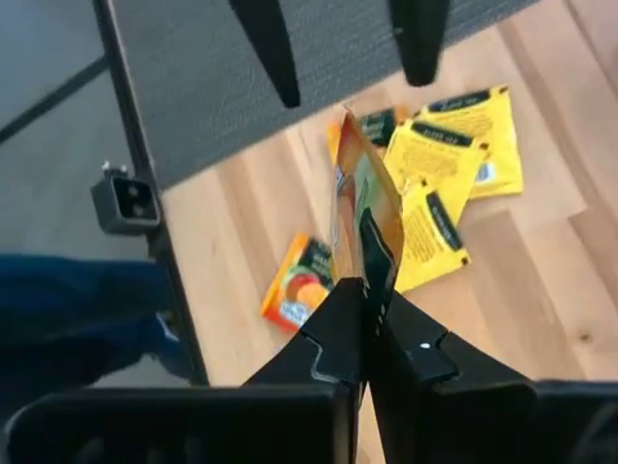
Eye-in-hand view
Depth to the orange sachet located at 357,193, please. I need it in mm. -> 109 millimeters
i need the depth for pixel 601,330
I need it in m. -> 0.253 meters
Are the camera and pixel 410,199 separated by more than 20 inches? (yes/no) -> no
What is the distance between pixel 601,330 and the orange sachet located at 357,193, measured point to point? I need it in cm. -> 23.4 centimeters
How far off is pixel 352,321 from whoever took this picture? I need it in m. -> 0.080 meters
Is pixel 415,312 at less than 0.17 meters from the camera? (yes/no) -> yes
